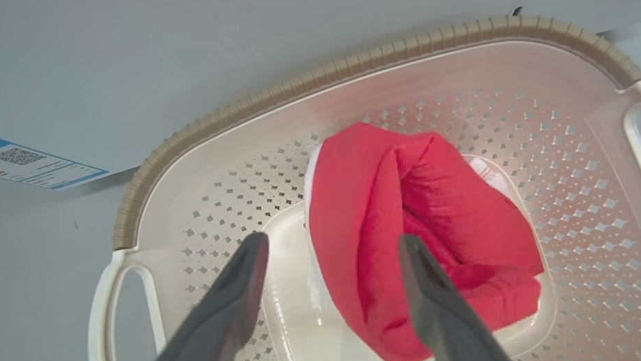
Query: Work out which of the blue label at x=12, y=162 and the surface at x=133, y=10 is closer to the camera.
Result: The surface at x=133, y=10
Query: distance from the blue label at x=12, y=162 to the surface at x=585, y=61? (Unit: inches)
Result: 15.0 in
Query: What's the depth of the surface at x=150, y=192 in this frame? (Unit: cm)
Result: 19.3 cm
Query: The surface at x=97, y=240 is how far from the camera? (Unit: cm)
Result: 34.7 cm
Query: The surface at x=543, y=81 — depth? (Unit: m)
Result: 0.170 m
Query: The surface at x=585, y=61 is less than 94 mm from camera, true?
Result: No
